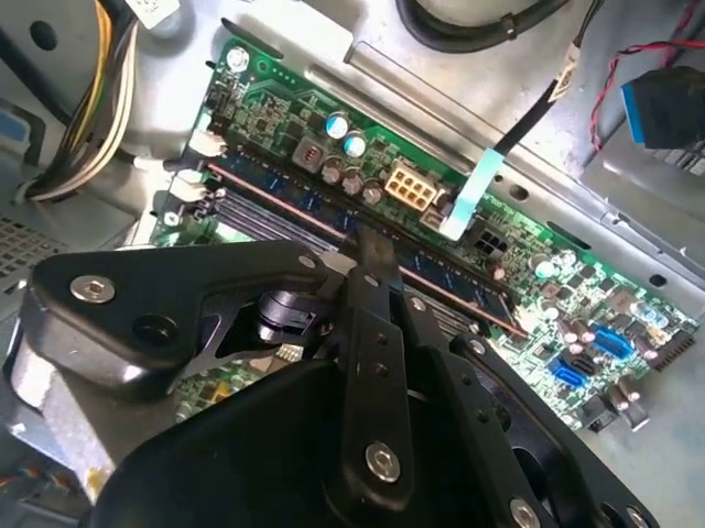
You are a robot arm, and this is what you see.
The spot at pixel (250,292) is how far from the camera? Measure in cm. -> 9.6 centimeters
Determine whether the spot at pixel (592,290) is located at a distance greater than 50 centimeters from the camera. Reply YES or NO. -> NO
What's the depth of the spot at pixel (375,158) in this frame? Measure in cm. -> 17.1 centimeters
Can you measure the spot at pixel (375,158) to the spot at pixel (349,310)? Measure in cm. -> 8.7 centimeters
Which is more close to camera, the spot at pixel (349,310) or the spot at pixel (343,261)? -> the spot at pixel (349,310)
